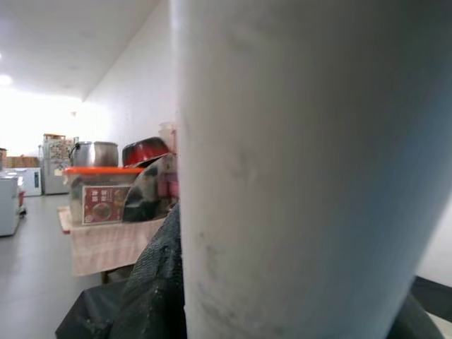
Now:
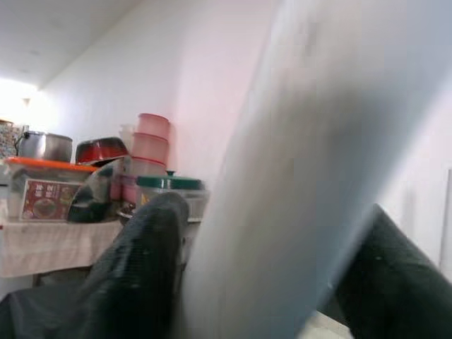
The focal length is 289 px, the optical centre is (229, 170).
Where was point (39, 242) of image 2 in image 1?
[102, 243]
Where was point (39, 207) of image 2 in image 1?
[97, 211]
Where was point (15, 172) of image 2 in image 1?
[72, 181]
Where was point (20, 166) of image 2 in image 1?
[76, 175]
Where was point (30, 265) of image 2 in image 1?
[97, 263]
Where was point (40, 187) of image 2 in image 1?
[95, 193]
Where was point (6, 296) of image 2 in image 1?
[81, 293]
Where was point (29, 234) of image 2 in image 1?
[92, 236]
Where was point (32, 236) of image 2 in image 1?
[95, 237]
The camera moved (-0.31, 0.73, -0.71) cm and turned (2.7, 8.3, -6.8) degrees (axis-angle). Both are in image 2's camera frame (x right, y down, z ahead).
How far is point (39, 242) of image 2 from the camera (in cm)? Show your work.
Match in image 1: (102, 243)
Lens distortion: small
Without the rotation = (102, 243) rotated by (-2.7, -8.3, 6.8) degrees = (37, 245)
Disparity in y = 245 − 242 = 3 px, too small to triangulate
Depth by eye ≈ 125.2 cm
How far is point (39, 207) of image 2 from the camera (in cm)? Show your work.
Match in image 1: (97, 211)
Lens distortion: small
Without the rotation = (97, 211) rotated by (-2.7, -8.3, 6.8) degrees = (36, 209)
Disparity in x = 36 − 39 = -3 px, too small to triangulate
Depth by eye ≈ 126.8 cm
